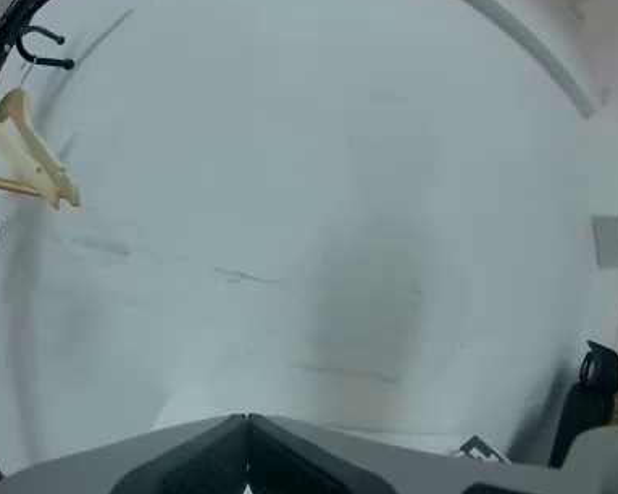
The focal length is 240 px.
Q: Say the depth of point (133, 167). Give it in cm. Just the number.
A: 38.7
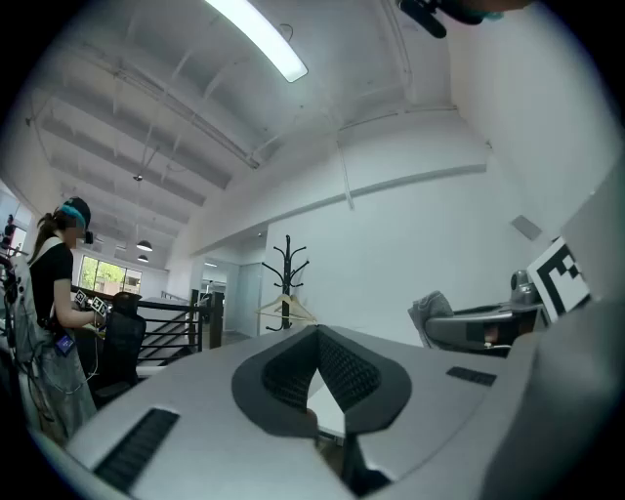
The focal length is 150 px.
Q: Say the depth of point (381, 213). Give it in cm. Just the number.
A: 112.0
